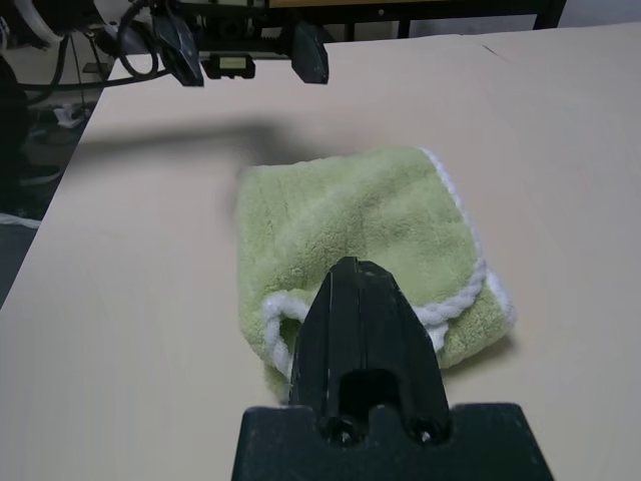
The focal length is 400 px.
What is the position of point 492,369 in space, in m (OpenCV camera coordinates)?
(0.079, 0.056, 0.176)

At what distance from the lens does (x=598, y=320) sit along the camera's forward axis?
197mm

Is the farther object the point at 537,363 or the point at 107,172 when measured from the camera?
the point at 107,172

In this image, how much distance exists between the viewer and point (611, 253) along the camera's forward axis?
23.5 cm

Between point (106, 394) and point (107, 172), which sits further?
point (107, 172)

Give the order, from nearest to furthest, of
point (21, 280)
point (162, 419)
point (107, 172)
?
point (162, 419) → point (21, 280) → point (107, 172)

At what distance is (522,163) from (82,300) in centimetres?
32.6

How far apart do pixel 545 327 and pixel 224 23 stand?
0.282m

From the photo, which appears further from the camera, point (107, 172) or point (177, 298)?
point (107, 172)

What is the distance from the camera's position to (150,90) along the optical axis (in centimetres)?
44.7

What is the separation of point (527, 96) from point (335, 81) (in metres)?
0.216

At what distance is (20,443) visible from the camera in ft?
0.508

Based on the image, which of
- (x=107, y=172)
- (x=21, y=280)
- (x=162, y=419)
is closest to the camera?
(x=162, y=419)

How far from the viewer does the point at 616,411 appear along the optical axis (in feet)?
0.528

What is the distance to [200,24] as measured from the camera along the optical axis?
277 millimetres

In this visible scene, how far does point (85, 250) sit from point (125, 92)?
0.916 feet

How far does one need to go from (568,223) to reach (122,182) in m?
0.319

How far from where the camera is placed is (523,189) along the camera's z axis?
0.940 ft

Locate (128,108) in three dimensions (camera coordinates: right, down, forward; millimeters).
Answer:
(-198, -142, 410)

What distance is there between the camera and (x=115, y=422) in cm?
16.1

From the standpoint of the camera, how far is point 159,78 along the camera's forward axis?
0.477 m

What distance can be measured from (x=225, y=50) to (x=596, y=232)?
284 millimetres

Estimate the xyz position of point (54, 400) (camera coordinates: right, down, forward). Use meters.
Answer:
(-0.113, 0.068, 0.168)
